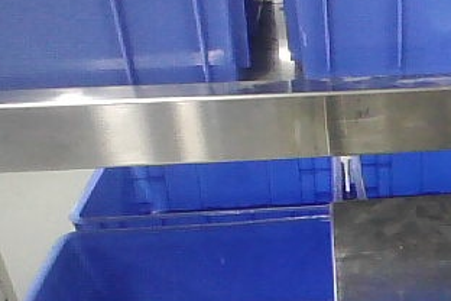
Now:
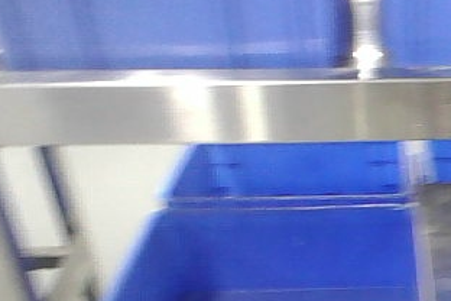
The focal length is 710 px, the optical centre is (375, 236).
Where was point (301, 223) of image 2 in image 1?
[225, 240]
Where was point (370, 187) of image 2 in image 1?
[300, 197]
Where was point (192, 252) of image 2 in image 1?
[109, 275]
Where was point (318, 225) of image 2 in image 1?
[243, 240]
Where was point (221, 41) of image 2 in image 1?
[113, 53]
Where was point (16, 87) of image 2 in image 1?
out of view
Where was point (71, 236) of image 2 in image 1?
out of view
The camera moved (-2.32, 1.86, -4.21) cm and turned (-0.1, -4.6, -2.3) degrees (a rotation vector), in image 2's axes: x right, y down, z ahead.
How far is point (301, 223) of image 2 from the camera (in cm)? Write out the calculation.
Match in image 1: (225, 240)
Lens distortion: small
With the camera's turn undone = (225, 240) rotated by (0.1, 4.6, 2.3) degrees = (284, 234)
Shift in x = 284 - 301 = -17 px
Pixels from centre = 284 - 375 = -91 px
Depth = (focal length · move right - pixels from centre · move ahead) / shift = (710 · (-2.32) - (-91) · (-4.21)) / (-17) = (-1647.2 - 383.11) / (-17) = -2030.31 / (-17) = 119.4 cm
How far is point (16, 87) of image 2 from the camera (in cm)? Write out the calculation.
Match in image 1: out of view, so can't triangulate
Depth ≈ 64.8 cm
